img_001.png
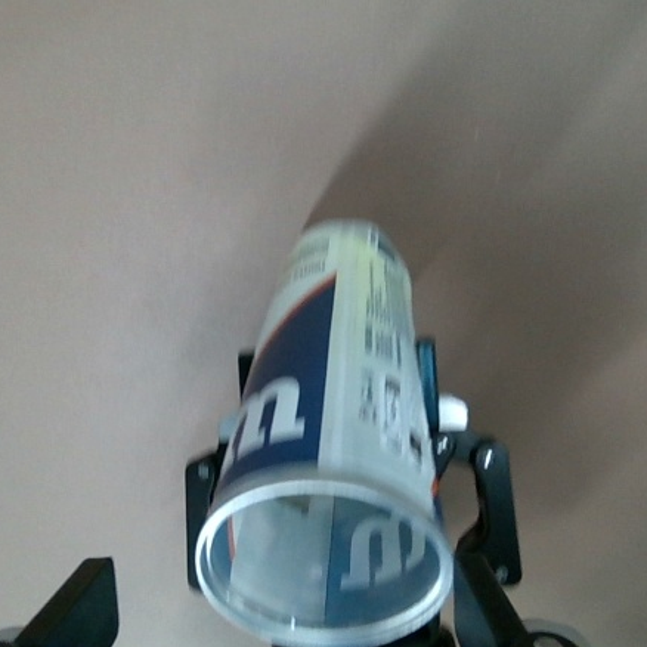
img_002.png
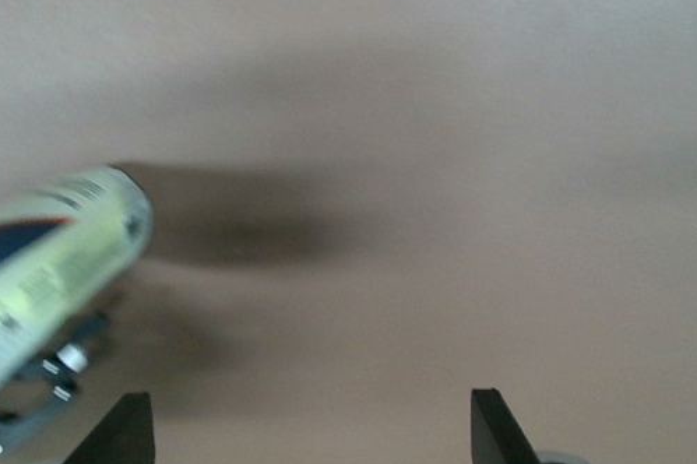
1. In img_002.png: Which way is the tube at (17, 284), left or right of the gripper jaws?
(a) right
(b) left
b
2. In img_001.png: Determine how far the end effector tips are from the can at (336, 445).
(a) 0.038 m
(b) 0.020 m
a
